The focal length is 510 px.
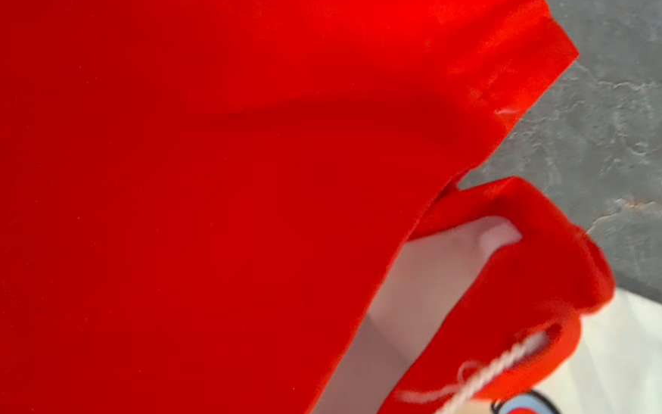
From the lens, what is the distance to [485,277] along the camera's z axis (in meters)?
0.161

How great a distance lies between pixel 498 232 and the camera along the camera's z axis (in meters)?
0.173

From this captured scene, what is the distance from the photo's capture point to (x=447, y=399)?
0.137 metres

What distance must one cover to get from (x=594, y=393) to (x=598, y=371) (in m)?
0.013

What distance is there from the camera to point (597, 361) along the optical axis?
10.05 inches

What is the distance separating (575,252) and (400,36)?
0.115 metres

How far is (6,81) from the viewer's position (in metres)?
0.159

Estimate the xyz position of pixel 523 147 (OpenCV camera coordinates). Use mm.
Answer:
(105, -29, 279)

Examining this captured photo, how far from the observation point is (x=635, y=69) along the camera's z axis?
0.332 metres

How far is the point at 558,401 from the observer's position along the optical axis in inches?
9.00

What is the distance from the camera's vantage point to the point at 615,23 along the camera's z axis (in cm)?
32.6

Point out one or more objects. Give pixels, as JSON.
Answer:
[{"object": "red hood", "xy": [150, 153]}]

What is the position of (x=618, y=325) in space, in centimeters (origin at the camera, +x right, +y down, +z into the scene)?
(15.4, 6.0, 26.8)
